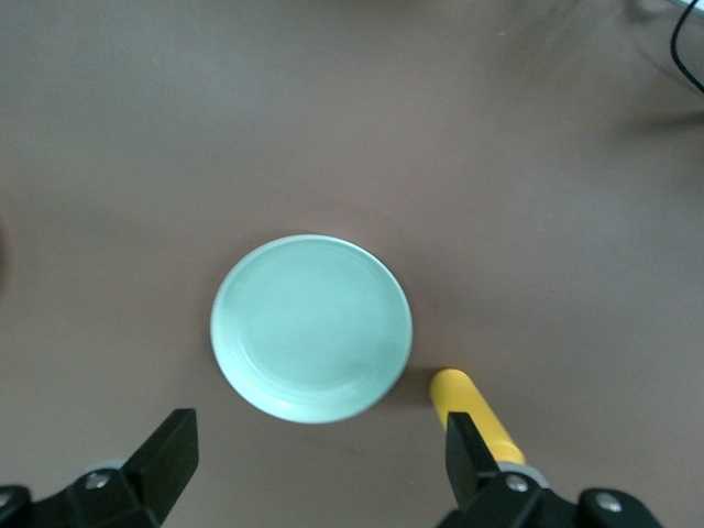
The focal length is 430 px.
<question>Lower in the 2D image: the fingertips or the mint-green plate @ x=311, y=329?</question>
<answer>the fingertips</answer>
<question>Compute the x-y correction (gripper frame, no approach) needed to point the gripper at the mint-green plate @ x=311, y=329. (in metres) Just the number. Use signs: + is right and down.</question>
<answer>-0.032, 0.041</answer>
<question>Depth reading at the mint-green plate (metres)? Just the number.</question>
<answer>0.451</answer>
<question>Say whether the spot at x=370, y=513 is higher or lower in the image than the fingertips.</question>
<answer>lower</answer>
